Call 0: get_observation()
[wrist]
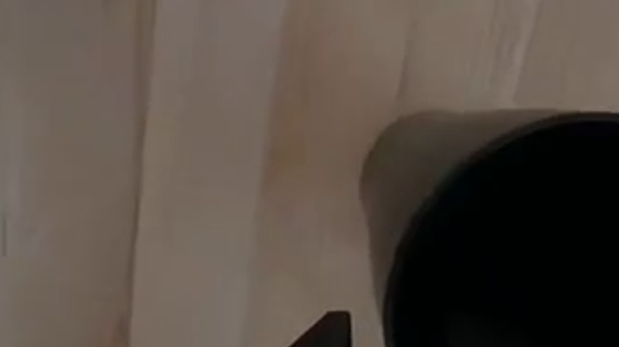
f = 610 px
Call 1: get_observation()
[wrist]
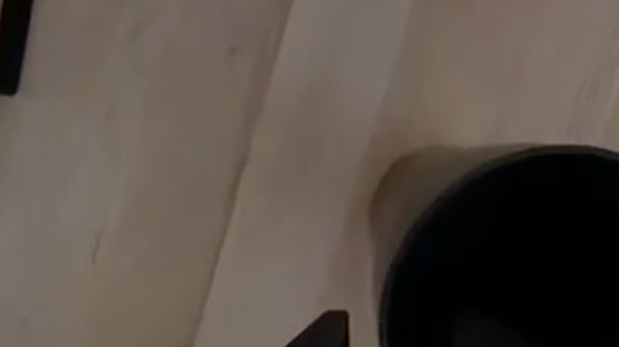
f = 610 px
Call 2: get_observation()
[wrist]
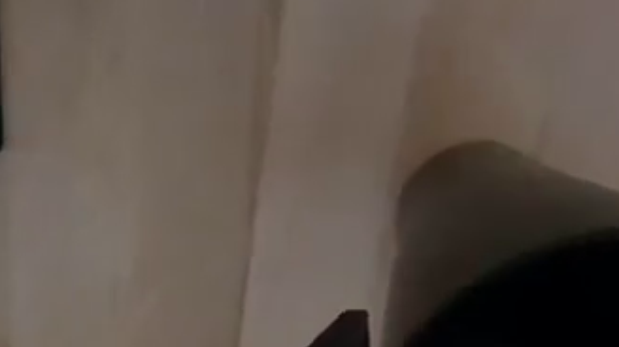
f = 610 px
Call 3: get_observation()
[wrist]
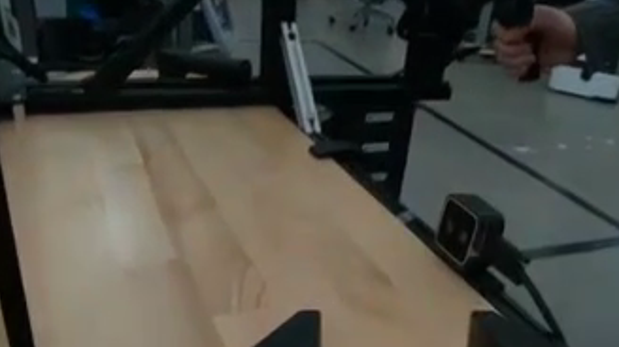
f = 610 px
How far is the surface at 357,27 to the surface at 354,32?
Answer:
The distance of the surface at 357,27 from the surface at 354,32 is about 17.8 centimetres.
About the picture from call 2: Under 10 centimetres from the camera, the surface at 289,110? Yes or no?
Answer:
no
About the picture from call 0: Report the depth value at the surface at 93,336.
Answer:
The picture puts the surface at 93,336 at a depth of 25.5 centimetres.
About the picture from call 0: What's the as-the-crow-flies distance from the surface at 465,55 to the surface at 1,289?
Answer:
The surface at 465,55 and the surface at 1,289 sit about 20.9 centimetres from each other.
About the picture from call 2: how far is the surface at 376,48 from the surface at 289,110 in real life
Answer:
distance from the surface at 289,110 to the surface at 376,48 is roughly 3.7 centimetres
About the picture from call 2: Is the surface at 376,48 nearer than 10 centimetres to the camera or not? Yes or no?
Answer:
no
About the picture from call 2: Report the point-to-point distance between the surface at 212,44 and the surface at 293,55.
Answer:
Straight-line distance, the surface at 212,44 to the surface at 293,55: 2.8 centimetres.
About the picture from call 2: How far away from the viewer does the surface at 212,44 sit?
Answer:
Along the camera's viewing axis, the surface at 212,44 is 22.0 centimetres out.
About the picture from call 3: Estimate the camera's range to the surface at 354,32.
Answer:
The picture puts the surface at 354,32 at a depth of 566.2 centimetres.
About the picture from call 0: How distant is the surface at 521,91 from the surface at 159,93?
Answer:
A string stretched from the surface at 159,93 to the surface at 521,91 would measure 14.4 centimetres.
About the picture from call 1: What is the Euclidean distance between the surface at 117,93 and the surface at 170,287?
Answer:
The surface at 170,287 lies at a distance from the surface at 117,93 of about 8.4 centimetres.
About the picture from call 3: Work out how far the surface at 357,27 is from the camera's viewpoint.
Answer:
The scene depth at the surface at 357,27 is 581.2 centimetres.
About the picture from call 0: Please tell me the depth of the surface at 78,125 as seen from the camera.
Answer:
Along the camera's viewing axis, the surface at 78,125 is 24.2 centimetres out.
